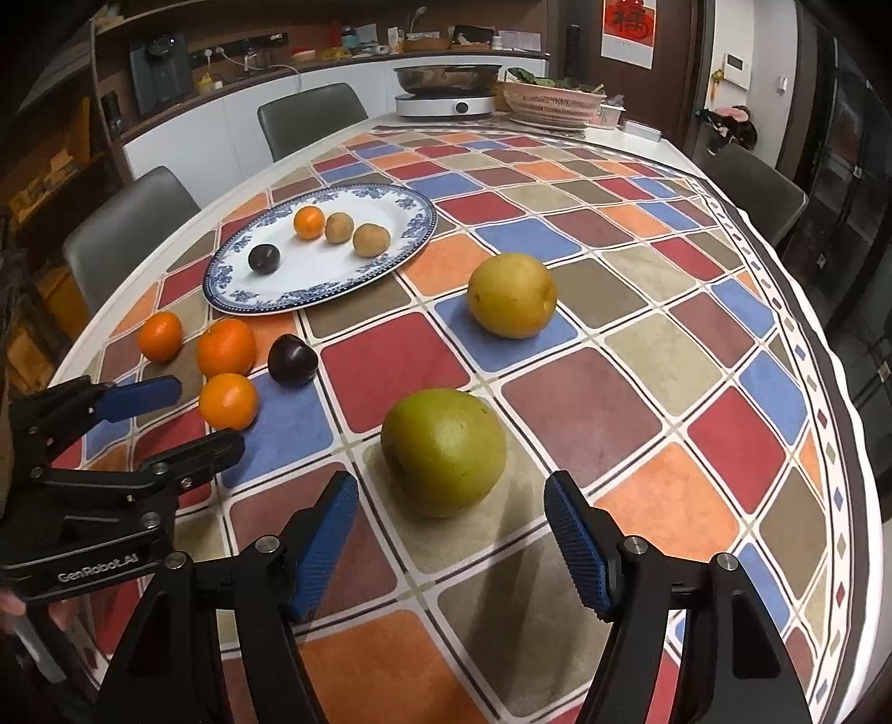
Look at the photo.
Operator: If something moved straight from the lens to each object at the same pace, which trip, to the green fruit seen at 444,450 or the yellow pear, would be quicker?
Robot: The green fruit.
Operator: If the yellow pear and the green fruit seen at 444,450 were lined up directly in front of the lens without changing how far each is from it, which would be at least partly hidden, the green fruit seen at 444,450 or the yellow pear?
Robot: The yellow pear.
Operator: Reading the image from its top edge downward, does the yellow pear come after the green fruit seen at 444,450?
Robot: No.
